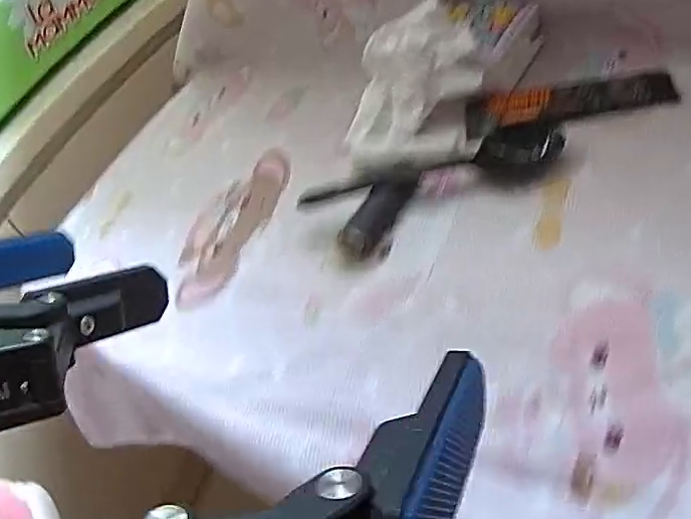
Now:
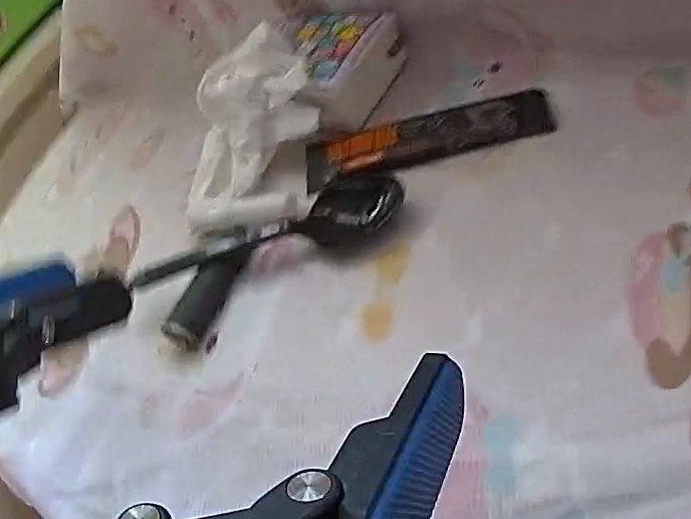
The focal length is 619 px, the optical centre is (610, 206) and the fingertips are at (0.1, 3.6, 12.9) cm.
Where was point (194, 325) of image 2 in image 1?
[372, 234]
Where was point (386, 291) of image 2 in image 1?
[553, 210]
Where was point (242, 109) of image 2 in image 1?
[408, 66]
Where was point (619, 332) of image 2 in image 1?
out of view
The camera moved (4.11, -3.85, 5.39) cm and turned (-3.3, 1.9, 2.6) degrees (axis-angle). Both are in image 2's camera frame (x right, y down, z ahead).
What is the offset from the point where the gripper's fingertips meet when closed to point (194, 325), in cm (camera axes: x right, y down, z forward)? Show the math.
In image 1: (372, 234)
Lens distortion: too large to triangulate
Depth by eye ≈ 17.6 cm
Right of the camera ≈ -14.4 cm
Down from the camera ≈ 4.1 cm
From the fingertips = (right, down, depth) − fingertips = (-14.4, 4.1, 17.6) − (0.1, 3.6, 12.9) = (-14.5, 0.5, 4.7) cm
Between the fingers? no
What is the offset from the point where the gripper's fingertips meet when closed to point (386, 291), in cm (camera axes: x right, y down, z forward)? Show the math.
In image 1: (553, 210)
Lens distortion: too large to triangulate
Depth by eye ≈ 18.8 cm
Right of the camera ≈ -7.2 cm
Down from the camera ≈ 2.7 cm
From the fingertips = (right, down, depth) − fingertips = (-7.2, 2.7, 18.8) − (0.1, 3.6, 12.9) = (-7.3, -0.9, 5.9) cm
Between the fingers? no
